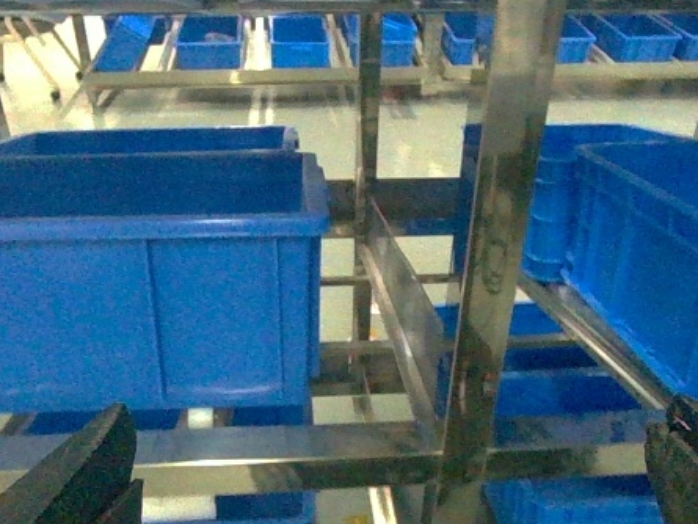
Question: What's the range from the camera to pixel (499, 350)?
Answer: Approx. 437 mm.

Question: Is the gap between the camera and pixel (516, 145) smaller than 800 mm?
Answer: Yes.

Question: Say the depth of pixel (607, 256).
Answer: Approx. 676 mm.

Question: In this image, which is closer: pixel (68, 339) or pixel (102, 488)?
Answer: Pixel (102, 488).

